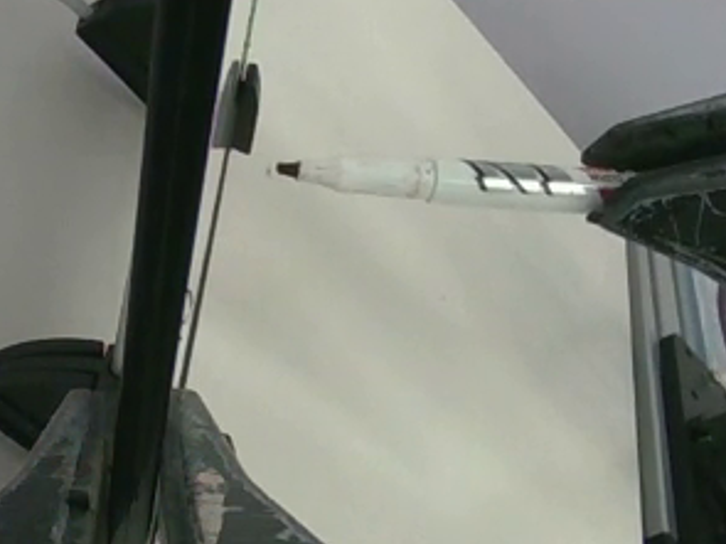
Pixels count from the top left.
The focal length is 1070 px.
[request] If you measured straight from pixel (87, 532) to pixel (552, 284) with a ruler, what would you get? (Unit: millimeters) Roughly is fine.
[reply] Approximately 513 millimetres.
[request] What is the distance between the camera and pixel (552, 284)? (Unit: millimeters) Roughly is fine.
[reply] Approximately 591 millimetres.
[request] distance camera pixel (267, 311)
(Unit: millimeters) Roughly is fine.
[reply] Approximately 363 millimetres.
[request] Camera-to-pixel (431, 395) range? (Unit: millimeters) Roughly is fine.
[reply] Approximately 424 millimetres.
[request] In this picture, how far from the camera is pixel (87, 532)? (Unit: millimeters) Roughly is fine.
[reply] Approximately 93 millimetres.
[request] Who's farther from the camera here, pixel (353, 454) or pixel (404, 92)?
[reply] Pixel (404, 92).
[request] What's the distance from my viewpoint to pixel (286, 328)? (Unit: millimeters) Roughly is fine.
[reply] Approximately 367 millimetres.
